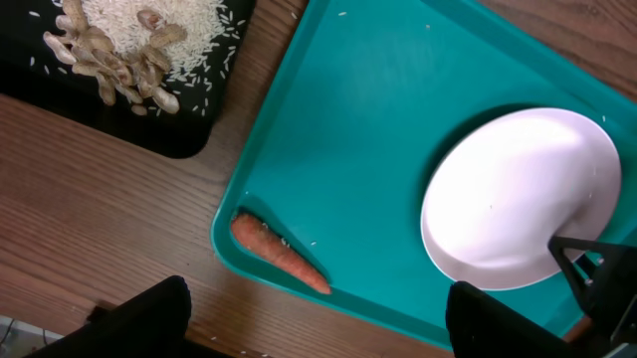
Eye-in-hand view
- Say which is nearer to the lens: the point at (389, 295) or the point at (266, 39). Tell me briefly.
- The point at (266, 39) is closer.
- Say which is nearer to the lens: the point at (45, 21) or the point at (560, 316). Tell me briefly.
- The point at (45, 21) is closer.
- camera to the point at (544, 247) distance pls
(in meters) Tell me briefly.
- About 0.337 m.
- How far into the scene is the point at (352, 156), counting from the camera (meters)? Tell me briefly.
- Depth: 0.294 m.
